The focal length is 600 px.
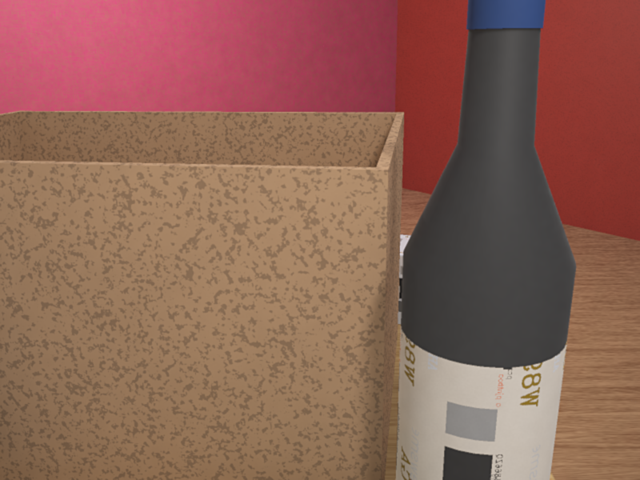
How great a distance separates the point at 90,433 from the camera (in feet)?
1.234

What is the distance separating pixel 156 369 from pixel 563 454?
1.481 m

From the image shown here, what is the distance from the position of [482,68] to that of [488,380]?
5.04 inches

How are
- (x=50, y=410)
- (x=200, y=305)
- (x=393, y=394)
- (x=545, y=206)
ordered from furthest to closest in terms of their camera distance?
(x=393, y=394)
(x=50, y=410)
(x=200, y=305)
(x=545, y=206)

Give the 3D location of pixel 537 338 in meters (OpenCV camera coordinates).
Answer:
(0.090, 0.041, 0.249)

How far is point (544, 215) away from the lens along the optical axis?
0.247 metres

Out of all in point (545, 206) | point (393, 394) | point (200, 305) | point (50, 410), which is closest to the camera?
point (545, 206)

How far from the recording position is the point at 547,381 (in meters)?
0.260

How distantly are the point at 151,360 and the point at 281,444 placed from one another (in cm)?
9.1

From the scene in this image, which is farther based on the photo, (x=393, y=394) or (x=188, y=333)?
(x=393, y=394)

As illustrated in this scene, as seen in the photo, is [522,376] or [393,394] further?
[393,394]

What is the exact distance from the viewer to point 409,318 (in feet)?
0.894

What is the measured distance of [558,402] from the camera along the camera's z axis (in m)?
0.274

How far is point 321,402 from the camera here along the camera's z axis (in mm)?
342

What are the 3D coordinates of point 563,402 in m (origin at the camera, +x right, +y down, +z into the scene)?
(0.719, 0.481, 1.776)

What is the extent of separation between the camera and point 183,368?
350mm

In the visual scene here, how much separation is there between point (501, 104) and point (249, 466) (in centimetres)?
25.5

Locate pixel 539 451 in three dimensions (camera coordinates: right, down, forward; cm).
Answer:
(9.9, 9.5, 27.1)

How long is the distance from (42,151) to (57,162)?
1.020 feet

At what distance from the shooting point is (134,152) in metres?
0.586

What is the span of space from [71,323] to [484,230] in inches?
9.64

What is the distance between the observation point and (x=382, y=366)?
1.078 feet
